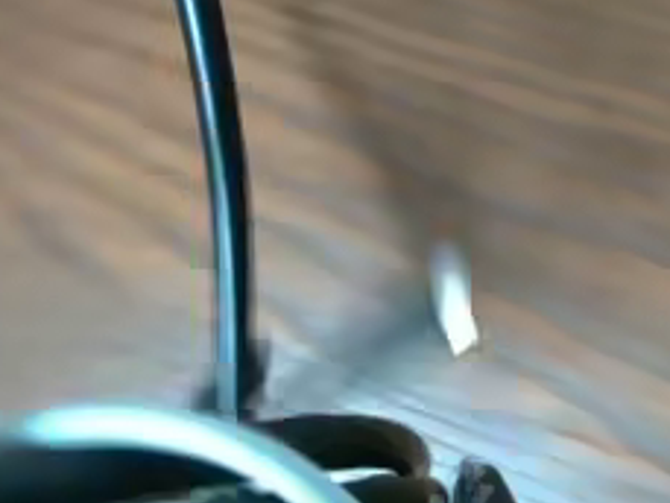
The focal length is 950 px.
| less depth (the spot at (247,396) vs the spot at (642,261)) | spot at (642,261) |
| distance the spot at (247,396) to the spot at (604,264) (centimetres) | 10.2 |
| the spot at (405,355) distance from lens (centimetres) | 24.6 |
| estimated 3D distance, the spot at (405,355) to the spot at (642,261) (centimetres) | 6.5 |
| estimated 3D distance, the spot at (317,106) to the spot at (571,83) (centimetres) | 6.7 |
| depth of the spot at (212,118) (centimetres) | 26.3 |
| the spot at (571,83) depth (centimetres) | 22.9 |
